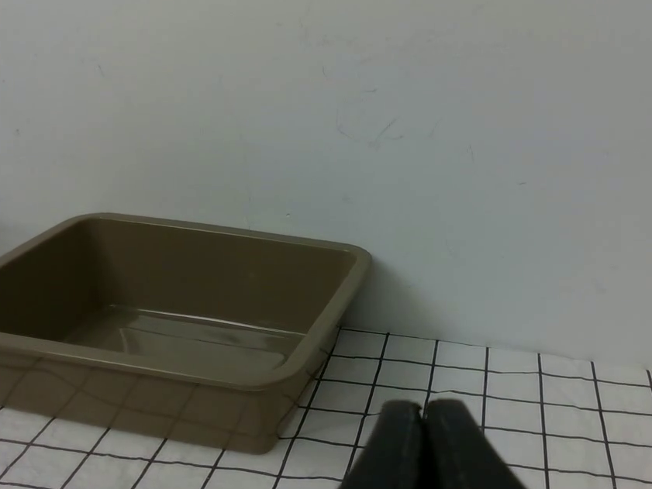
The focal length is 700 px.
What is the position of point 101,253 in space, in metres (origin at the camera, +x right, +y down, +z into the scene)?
(-0.221, 0.009, 0.731)

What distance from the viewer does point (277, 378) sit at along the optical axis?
470mm

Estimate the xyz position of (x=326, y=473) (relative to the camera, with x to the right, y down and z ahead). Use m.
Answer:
(0.000, 0.167, 0.512)

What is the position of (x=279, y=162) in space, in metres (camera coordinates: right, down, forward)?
(-0.042, -0.075, 0.652)

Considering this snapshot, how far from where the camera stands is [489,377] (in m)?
0.62

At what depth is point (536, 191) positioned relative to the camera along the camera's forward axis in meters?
0.59

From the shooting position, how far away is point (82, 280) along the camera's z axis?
71.8cm

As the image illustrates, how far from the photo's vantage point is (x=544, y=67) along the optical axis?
1.780 ft

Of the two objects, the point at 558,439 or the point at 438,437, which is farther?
the point at 558,439

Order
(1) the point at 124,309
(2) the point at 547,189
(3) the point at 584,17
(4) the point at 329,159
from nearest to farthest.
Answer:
(3) the point at 584,17 < (2) the point at 547,189 < (4) the point at 329,159 < (1) the point at 124,309

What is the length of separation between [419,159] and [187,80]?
21.6 centimetres

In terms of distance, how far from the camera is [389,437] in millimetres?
98

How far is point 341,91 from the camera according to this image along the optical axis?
1.981ft

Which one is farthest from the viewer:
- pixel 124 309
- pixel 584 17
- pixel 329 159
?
pixel 124 309

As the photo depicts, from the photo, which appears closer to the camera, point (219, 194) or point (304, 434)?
point (304, 434)

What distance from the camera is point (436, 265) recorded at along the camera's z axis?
64.6 centimetres

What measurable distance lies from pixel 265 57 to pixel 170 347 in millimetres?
280

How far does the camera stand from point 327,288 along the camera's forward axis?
66.9cm

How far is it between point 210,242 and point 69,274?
0.446 ft

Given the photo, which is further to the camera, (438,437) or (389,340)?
(389,340)

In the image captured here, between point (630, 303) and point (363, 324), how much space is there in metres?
0.25

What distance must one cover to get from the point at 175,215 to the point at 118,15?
18.7cm

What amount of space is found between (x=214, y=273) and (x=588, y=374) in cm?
36.8
